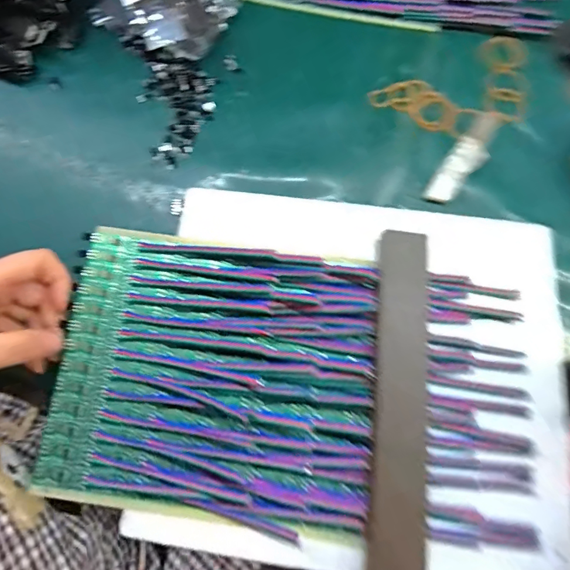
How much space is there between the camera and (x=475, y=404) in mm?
301

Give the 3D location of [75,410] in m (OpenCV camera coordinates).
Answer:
(-0.130, 0.075, 0.289)

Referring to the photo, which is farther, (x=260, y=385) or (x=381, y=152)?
(x=381, y=152)

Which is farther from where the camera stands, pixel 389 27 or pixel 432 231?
pixel 389 27

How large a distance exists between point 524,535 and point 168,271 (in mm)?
258

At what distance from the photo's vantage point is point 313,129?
14.75 inches

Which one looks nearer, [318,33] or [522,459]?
[522,459]

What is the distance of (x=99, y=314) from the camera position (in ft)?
0.981

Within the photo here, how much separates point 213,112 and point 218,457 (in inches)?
10.39

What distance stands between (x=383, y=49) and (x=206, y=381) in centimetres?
31.9

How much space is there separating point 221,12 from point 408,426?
0.365 metres

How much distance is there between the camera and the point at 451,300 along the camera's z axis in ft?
1.026

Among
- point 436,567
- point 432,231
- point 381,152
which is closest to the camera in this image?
point 436,567

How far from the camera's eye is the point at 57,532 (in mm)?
293

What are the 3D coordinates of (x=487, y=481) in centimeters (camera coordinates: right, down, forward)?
(11.5, 11.0, 29.4)

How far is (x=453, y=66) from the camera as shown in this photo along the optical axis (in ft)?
1.260

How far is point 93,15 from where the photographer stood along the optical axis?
0.373m

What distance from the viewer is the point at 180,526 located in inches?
11.31

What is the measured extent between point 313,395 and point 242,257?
9.7 cm

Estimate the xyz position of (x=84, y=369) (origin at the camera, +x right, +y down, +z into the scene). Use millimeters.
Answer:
(-128, 52, 293)

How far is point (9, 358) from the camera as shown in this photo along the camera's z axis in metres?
0.262

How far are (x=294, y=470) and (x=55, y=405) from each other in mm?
150

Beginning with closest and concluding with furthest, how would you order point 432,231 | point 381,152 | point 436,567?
point 436,567
point 432,231
point 381,152
